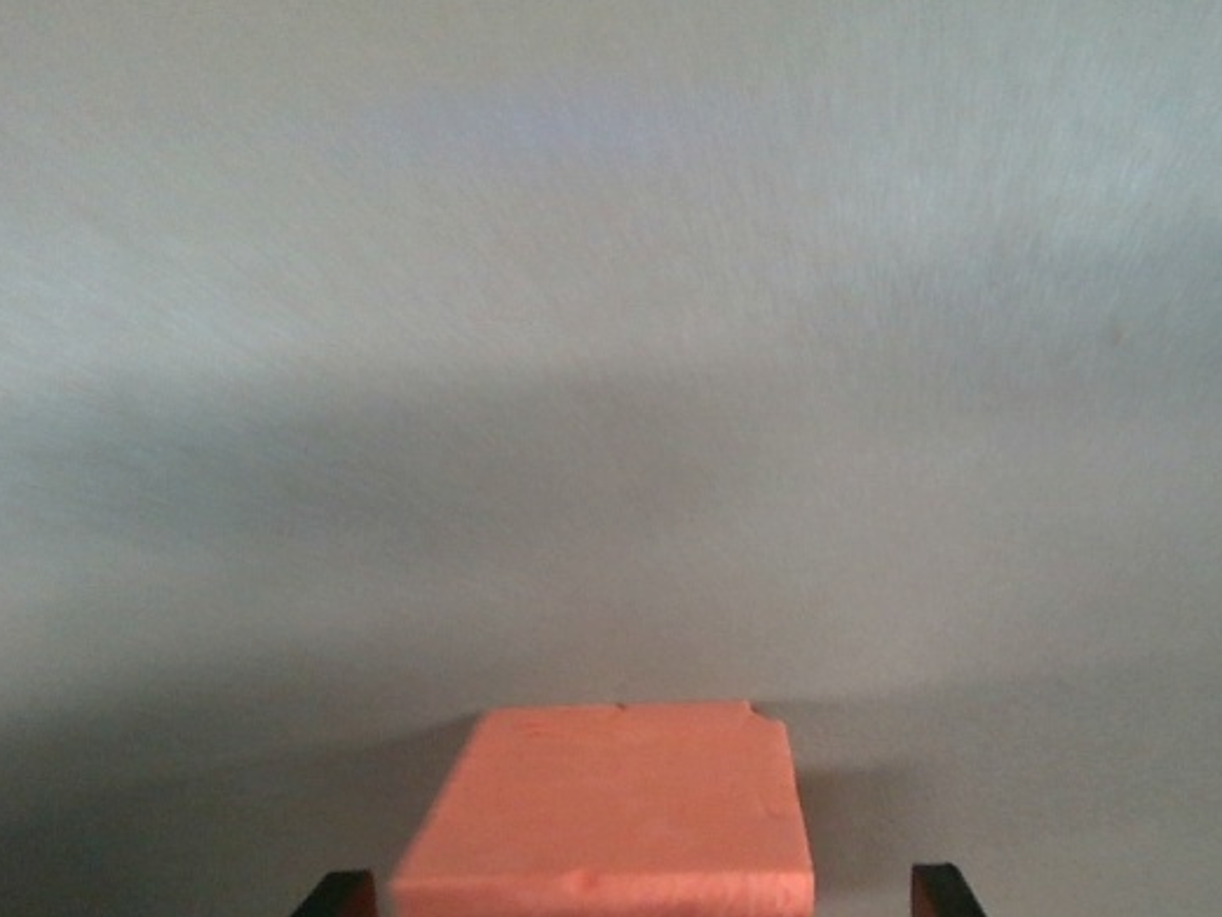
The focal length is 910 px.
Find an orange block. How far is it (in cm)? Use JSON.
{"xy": [603, 878], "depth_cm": 12.5}
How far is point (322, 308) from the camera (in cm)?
16.3
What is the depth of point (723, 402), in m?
0.168
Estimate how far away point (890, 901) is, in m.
0.196
